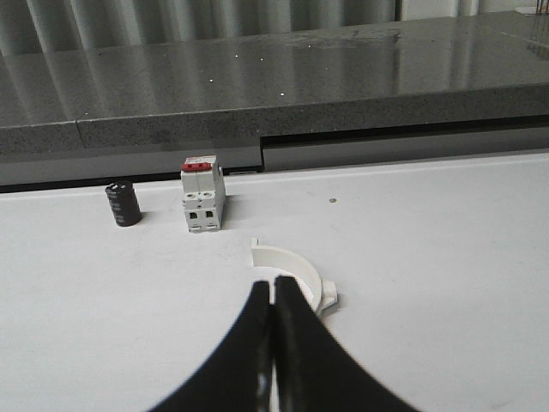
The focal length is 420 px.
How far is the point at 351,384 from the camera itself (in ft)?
0.22

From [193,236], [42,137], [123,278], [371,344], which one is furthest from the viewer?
[42,137]

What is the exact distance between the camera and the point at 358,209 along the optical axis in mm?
481

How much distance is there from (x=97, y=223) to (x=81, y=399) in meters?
0.25

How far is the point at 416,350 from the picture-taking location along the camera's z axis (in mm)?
308

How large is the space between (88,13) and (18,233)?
75.0 cm

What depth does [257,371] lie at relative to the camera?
72 millimetres

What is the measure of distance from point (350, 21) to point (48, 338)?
980mm

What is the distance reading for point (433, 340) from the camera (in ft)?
1.03

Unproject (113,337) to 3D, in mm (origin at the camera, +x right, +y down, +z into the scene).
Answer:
(-128, 115, 346)

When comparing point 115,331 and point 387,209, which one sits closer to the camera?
point 115,331

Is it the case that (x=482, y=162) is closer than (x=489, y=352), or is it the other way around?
(x=489, y=352)

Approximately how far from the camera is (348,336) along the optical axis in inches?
12.80

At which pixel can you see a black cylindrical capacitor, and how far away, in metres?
[123, 203], 0.482 metres

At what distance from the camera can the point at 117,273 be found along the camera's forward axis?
1.377 feet

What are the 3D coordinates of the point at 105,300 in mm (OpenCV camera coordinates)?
(-150, 95, 386)

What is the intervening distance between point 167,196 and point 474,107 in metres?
0.40

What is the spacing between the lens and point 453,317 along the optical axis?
333 mm
